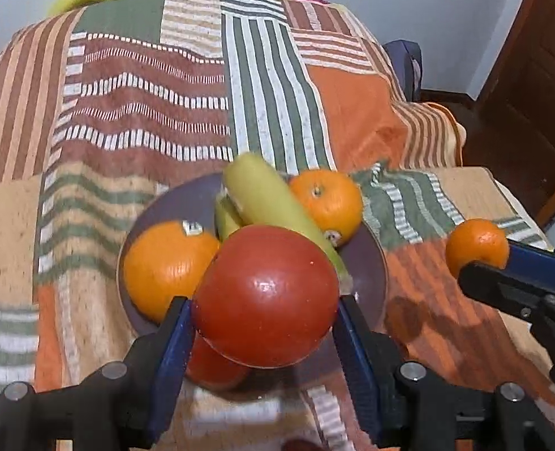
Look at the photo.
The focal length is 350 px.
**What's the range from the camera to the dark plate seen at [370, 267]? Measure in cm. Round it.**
26 centimetres

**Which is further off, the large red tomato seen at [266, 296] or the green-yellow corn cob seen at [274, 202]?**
The green-yellow corn cob

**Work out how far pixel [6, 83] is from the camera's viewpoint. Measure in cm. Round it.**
27 centimetres

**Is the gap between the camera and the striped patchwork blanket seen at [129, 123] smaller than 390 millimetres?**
Yes

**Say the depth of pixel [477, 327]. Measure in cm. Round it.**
24 centimetres

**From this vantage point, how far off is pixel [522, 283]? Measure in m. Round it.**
0.12 metres

